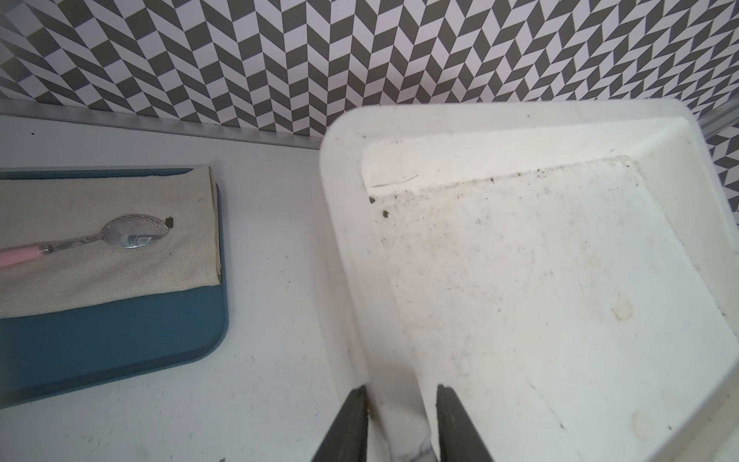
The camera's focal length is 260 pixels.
Looking down the gripper's axis, the fingertips are behind the pink-handled spoon at 132,236 by 202 millimeters.
In the photo, the pink-handled spoon at 132,236 is found to the left of the gripper.
